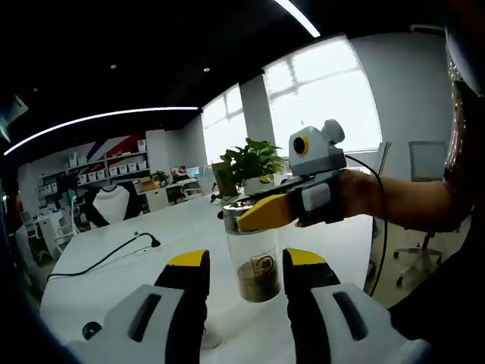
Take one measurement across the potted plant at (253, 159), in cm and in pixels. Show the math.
True size: about 31.5 cm
Endpoints: (237, 185), (265, 141)
Apparent size = sqrt((265 - 237)^2 + (185 - 141)^2) = 52 px
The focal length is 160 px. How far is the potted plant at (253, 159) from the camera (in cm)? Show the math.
Depth = focal length * true size / apparent size = 160 * 31.5 / 52 = 96.9 cm
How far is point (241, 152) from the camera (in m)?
0.978
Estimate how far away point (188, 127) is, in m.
4.891
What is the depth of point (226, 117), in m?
3.517
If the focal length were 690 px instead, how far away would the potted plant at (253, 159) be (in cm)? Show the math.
Depth = focal length * true size / apparent size = 690 * 31.5 / 52 = 418.0 cm
